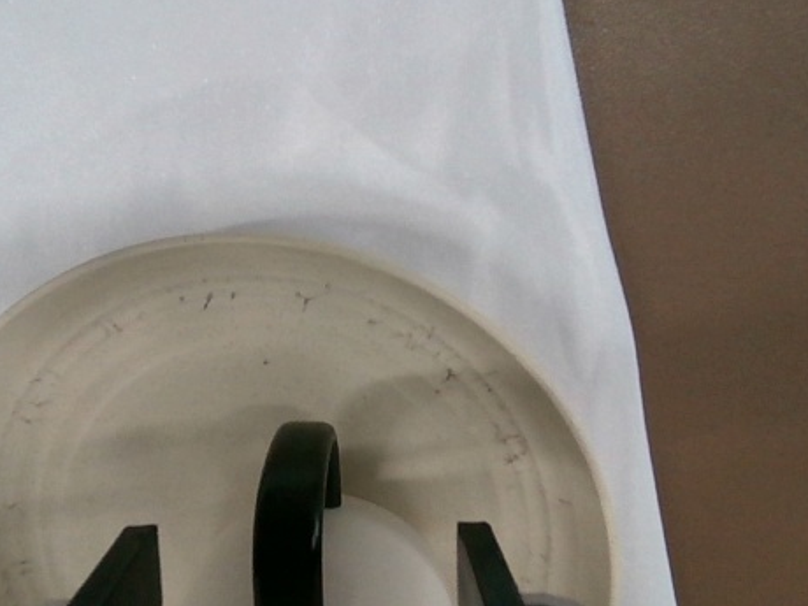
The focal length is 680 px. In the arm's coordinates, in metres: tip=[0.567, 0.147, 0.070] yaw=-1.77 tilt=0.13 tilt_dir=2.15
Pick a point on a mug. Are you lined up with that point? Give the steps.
Mug: at (382, 582)
Going straight down, the gripper lands at: (307, 548)
Error right in the image ≈ 0.017 m
Error up in the image ≈ -0.019 m
Image right, in the arm's axes = (cos(yaw), sin(yaw)) = (cos(-1.77), sin(-1.77)) = (-0.198, -0.980)
Image up, in the arm's axes = (-sin(yaw), cos(yaw)) = (0.980, -0.198)
Move = error right × image right + error up × image up = 0.017 × (-0.198, -0.980) + (-0.019) × (0.980, -0.198) = (-0.022, -0.013) m
Goal = tip + move = (0.567, 0.147) + (-0.022, -0.013) = (0.545, 0.134) m
Length of the move = √((-0.022)² + (-0.013)²) = 0.026 m
Lined up (within 0.02 m)? 0.026 ≥ 0.02, so no
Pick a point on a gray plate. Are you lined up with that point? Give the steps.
Gray plate: at (137, 367)
Going straight down, the gripper lands at: (307, 548)
Error right in the image ≈ -0.064 m
Error up in the image ≈ 0.026 m
Image right, in the arm's axes = (cos(yaw), sin(yaw)) = (cos(-1.77), sin(-1.77)) = (-0.198, -0.980)
Image up, in the arm's axes = (-sin(yaw), cos(yaw)) = (0.980, -0.198)
Move = error right × image right + error up × image up = -0.064 × (-0.198, -0.980) + 0.026 × (0.980, -0.198) = (0.038, 0.058) m
Goal = tip + move = (0.567, 0.147) + (0.038, 0.058) = (0.605, 0.205) m
Length of the move = √(0.038² + 0.058²) = 0.069 m
Lined up (within 0.02 m)? 0.069 ≥ 0.02, so no
